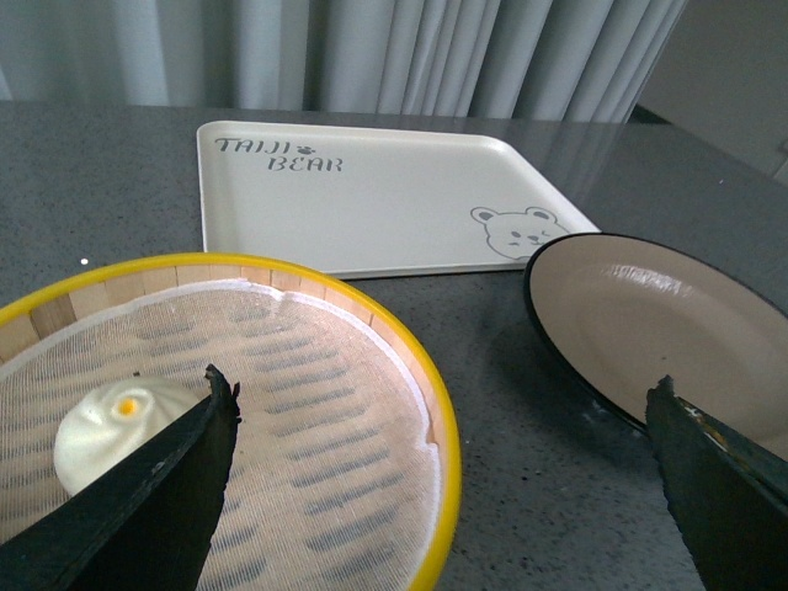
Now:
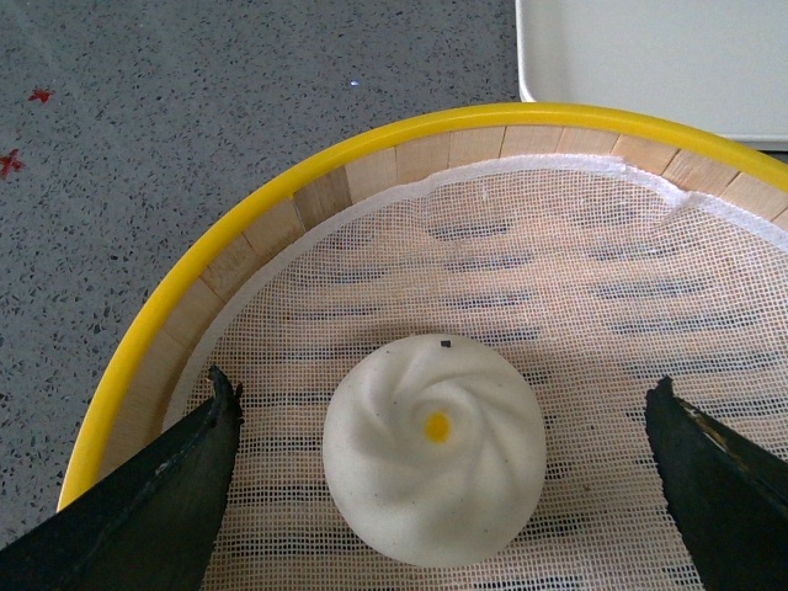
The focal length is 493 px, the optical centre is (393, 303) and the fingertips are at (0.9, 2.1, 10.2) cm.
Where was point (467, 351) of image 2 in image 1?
[151, 378]
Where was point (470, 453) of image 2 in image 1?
[147, 416]
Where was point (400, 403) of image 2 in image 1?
[104, 403]
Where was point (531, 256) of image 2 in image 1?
[206, 340]
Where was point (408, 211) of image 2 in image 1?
[120, 323]
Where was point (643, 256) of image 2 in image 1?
[273, 331]
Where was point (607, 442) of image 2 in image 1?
[254, 426]
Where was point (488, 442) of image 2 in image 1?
[159, 410]
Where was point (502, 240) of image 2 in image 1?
[187, 334]
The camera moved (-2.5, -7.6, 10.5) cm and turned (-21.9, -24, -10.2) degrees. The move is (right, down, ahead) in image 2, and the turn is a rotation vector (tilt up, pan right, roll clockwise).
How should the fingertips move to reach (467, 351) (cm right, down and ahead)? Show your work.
In image 1: (151, 378)
Lens distortion: small
With the camera's turn undone = (151, 378) rotated by (21.9, 24, 10.2) degrees = (380, 164)
Parallax in y = 164 - 351 = -187 px
Pixels from centre = 164 - 303 = -139 px
Depth = (focal length * move down - pixels from centre * move ahead) / parallax = (493 * (-7.6) - (-139) * 10.5) / (-187) = (-3746.8 - (-1459.5)) / (-187) = -2287.3 / (-187) = 12.2 cm
Right of the camera = (x - centre x) * depth / focal length = (467 - 393) * 12.2 / 493 = 1.8 cm
Down from the camera = (y - centre y) * depth / focal length = (351 - 303) * 12.2 / 493 = 1.2 cm
Offset = (right, down, depth) - fingertips = (1.8, 1.2, 12.2) - (0.9, 2.1, 10.2) = (0.9, -0.9, 2.0) cm
If I closed now, would that point be between the fingertips? no
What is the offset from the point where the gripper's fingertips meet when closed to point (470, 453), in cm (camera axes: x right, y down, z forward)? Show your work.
In image 1: (147, 416)
Lens distortion: small
With the camera's turn undone = (147, 416) rotated by (21.9, 24, 10.2) degrees = (375, 198)
Parallax in y = 198 - 453 = -255 px
Pixels from centre = 198 - 303 = -105 px
Depth = (focal length * move down - pixels from centre * move ahead) / parallax = (493 * (-7.6) - (-105) * 10.5) / (-255) = (-3746.8 - (-1102.5)) / (-255) = -2644.3 / (-255) = 10.4 cm
Right of the camera = (x - centre x) * depth / focal length = (470 - 393) * 10.4 / 493 = 1.6 cm
Down from the camera = (y - centre y) * depth / focal length = (453 - 303) * 10.4 / 493 = 3.2 cm
Offset = (right, down, depth) - fingertips = (1.6, 3.2, 10.4) - (0.9, 2.1, 10.2) = (0.7, 1.1, 0.2) cm
If I closed now, would that point be between the fingertips? maybe
